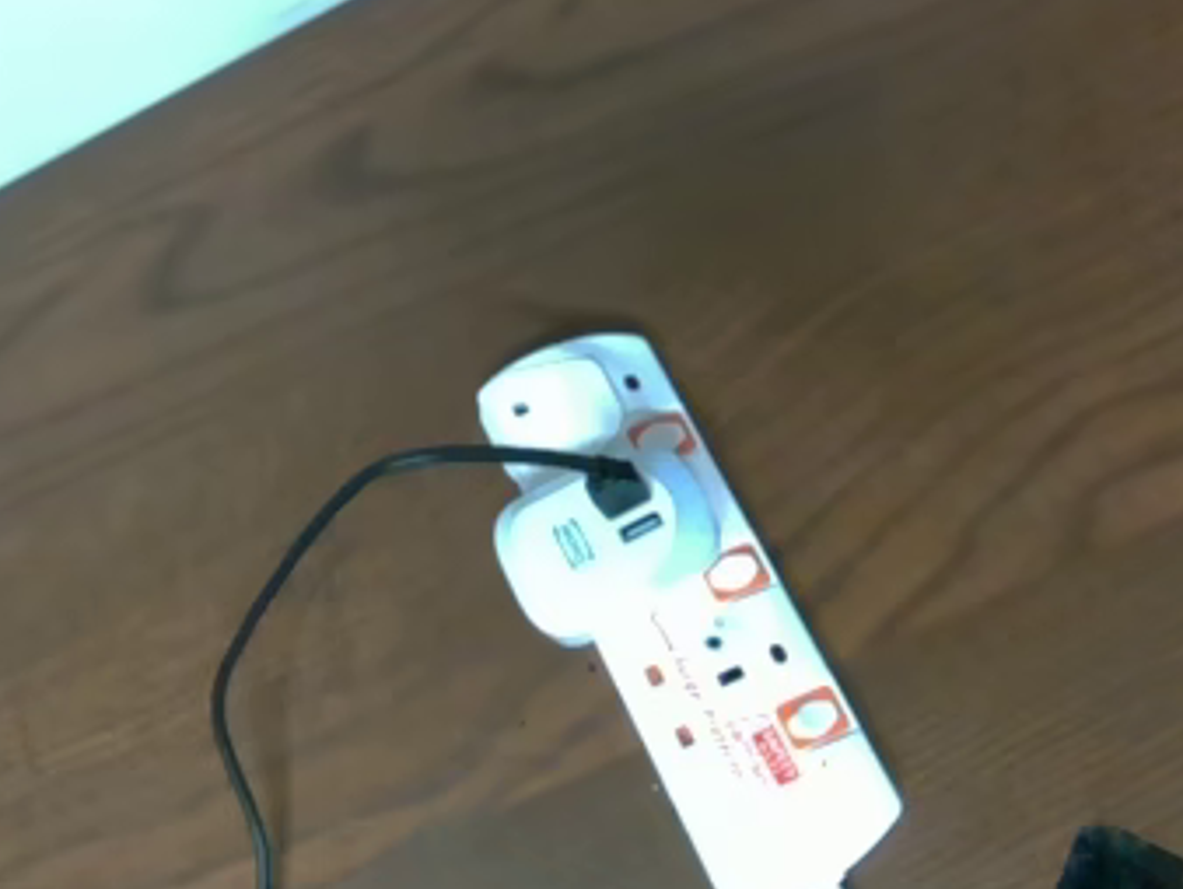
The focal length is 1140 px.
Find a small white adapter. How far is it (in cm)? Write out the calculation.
Position in the image: (638, 565)
Endpoints: (676, 806), (847, 710)
Size in the image = √((847 − 676)² + (806 − 710)²) = 196 px
Real size ≈ 6.4 cm
Distance = focal length × real size ÷ size in the image = 1140 × 6.4 ÷ 196 = 37.2 cm
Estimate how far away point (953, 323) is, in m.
0.417
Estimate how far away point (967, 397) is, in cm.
40.9
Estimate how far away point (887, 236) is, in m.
0.430
